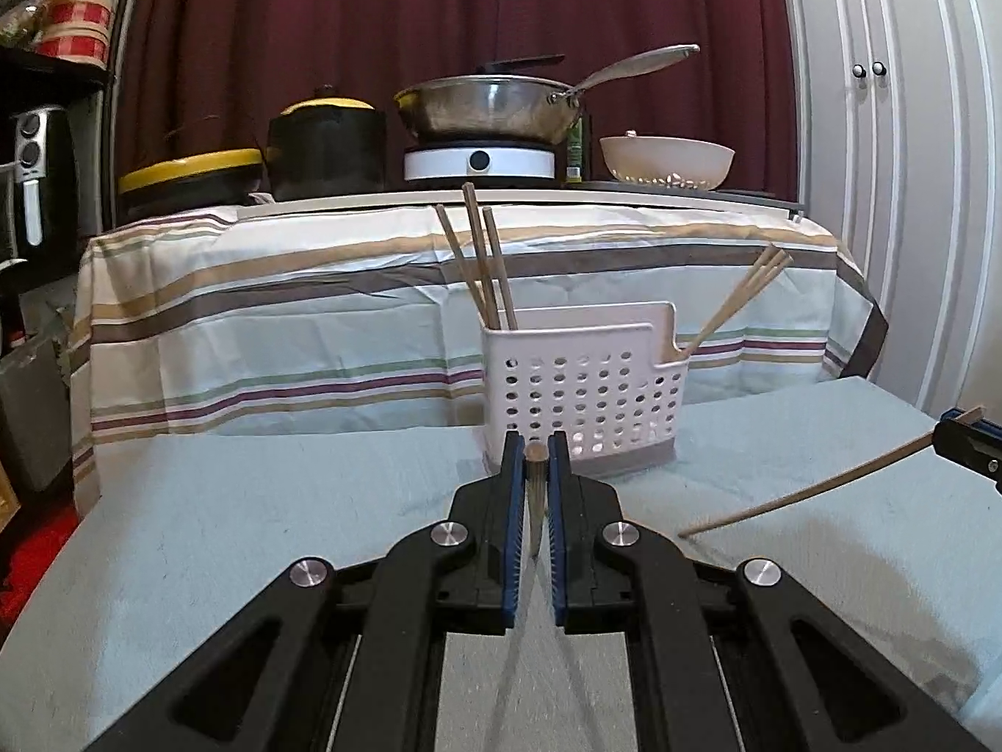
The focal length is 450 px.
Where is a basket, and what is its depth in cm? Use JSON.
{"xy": [599, 375], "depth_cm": 36.8}
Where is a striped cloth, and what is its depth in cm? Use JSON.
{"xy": [220, 319], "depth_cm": 48.3}
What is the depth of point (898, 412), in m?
0.47
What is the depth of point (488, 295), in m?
0.33
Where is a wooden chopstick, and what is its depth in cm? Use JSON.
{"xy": [489, 219], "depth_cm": 29.9}
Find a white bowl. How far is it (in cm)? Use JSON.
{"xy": [644, 159], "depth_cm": 64.6}
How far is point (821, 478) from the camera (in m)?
0.37
